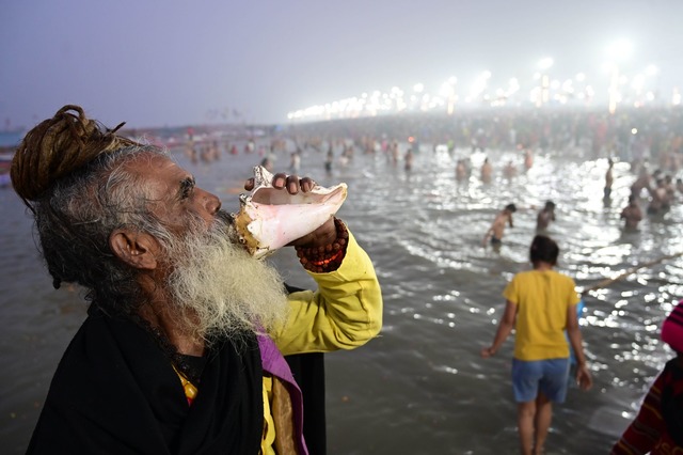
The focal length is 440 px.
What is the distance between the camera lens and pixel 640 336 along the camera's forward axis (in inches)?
214

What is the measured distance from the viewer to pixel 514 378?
368cm

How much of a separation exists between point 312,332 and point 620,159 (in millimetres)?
26740

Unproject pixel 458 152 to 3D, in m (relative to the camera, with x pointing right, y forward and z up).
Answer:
(8.67, 32.81, 5.58)

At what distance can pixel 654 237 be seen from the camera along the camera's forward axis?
971cm

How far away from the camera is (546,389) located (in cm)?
367

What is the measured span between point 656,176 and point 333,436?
44.6ft

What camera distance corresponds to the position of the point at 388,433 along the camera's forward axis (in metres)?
4.08

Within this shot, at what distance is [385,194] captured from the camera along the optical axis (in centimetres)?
1594

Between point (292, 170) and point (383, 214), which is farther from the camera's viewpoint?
point (292, 170)

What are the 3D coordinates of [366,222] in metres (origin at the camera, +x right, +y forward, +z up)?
(0.68, 11.96, 0.13)

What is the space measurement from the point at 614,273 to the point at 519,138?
26874 millimetres

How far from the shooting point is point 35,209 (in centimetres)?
143

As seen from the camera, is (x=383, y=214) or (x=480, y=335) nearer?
(x=480, y=335)

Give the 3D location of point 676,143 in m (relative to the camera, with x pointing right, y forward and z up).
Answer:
(15.86, 20.95, 3.97)

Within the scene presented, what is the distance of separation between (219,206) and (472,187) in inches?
633

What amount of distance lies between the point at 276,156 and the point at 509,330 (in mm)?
32562

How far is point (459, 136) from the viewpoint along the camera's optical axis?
1535 inches

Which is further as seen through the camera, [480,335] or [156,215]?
[480,335]

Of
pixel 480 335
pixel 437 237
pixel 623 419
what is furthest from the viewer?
pixel 437 237

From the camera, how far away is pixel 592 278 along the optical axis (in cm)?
746

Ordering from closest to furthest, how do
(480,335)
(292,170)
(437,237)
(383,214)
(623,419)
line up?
(623,419), (480,335), (437,237), (383,214), (292,170)

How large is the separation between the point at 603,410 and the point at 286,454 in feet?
12.3
